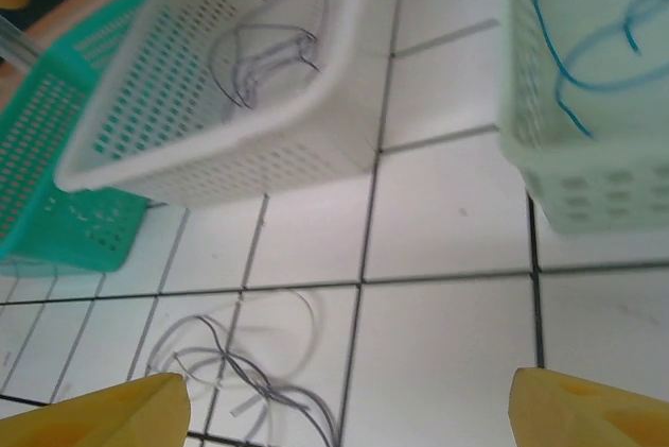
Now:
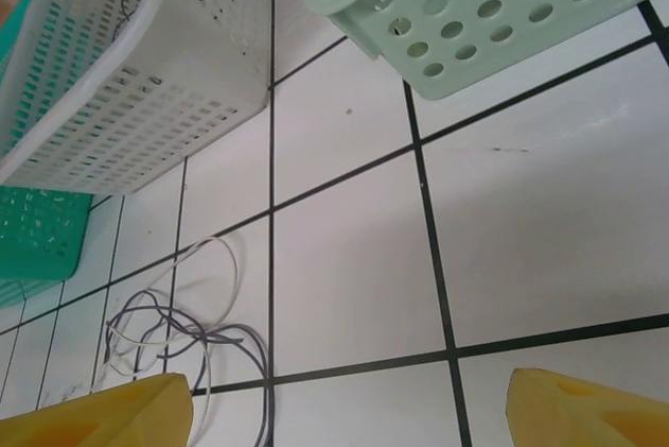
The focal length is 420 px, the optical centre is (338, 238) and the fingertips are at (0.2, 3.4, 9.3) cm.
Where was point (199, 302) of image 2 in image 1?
[264, 350]
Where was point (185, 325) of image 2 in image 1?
[243, 368]
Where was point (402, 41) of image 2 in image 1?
[566, 192]
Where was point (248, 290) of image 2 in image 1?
[323, 358]
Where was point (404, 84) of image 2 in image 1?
[529, 203]
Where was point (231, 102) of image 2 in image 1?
[339, 164]
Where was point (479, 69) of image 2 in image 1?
[620, 224]
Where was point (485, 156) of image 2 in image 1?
[611, 313]
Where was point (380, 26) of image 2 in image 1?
[555, 179]
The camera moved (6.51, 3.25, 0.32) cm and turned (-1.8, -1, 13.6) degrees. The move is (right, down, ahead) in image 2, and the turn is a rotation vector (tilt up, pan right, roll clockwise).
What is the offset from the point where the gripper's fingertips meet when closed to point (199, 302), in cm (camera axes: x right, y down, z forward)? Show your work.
Match in image 1: (264, 350)
Lens distortion: small
With the camera's turn undone = (264, 350) rotated by (1.8, 1, -13.6) degrees = (299, 349)
Parallax in x = 299 - 199 = 100 px
Pixels from centre = 299 - 338 = -39 px
Depth = (focal length · move right - pixels from centre · move ahead) / parallax = (420 · 6.51 - (-39) · 0.32) / 100 = (2734.2 - (-12.48)) / 100 = 2746.68 / 100 = 27.5 cm
Right of the camera = (x - centre x) · depth / focal length = (199 - 338) · 27.5 / 420 = -9.1 cm
Down from the camera = (y - centre y) · depth / focal length = (302 - 238) · 27.5 / 420 = 4.2 cm
Offset = (right, down, depth) - fingertips = (-9.1, 4.2, 27.5) - (0.2, 3.4, 9.3) = (-9.3, 0.8, 18.2) cm
If I closed now, would that point be between the fingertips? no
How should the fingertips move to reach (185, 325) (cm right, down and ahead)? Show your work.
Match in image 1: (243, 368)
Lens distortion: small
With the camera's turn undone = (243, 368) rotated by (1.8, 1, -13.6) degrees = (283, 371)
Parallax in x = 283 - 185 = 98 px
Pixels from centre = 283 - 338 = -55 px
Depth = (focal length · move right - pixels from centre · move ahead) / parallax = (420 · 6.51 - (-55) · 0.32) / 98 = (2734.2 - (-17.6)) / 98 = 2751.8 / 98 = 28.1 cm
Right of the camera ≈ -10.4 cm
Down from the camera ≈ 5.9 cm
Offset = (right, down, depth) - fingertips = (-10.4, 5.9, 28.1) - (0.2, 3.4, 9.3) = (-10.6, 2.5, 18.8) cm
If I closed now, would that point be between the fingertips? no
